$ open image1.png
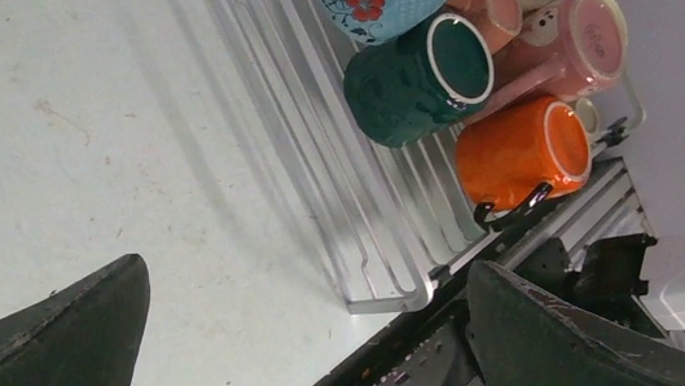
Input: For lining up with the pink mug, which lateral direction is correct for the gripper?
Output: Right
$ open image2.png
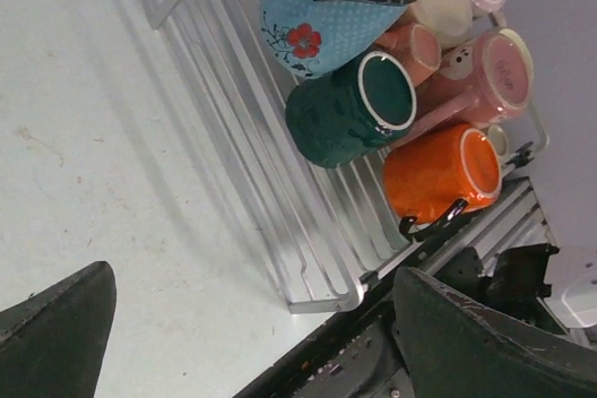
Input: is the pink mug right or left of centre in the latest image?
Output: Right
